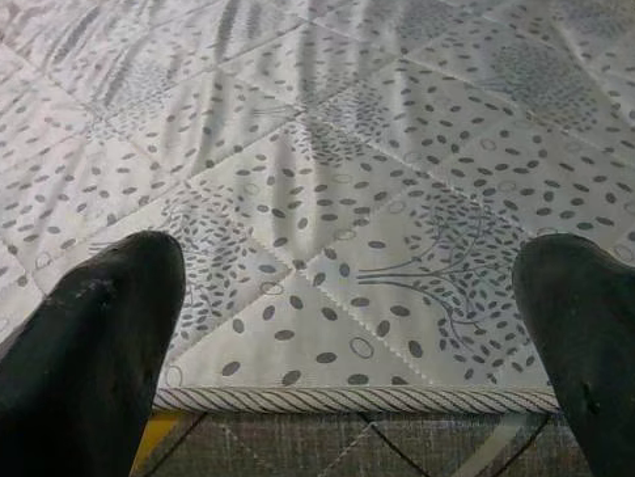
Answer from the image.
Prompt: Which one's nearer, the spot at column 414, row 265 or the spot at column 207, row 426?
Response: The spot at column 207, row 426.

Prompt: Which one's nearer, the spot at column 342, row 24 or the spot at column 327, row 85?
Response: The spot at column 327, row 85.

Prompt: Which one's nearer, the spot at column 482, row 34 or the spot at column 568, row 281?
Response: The spot at column 568, row 281.

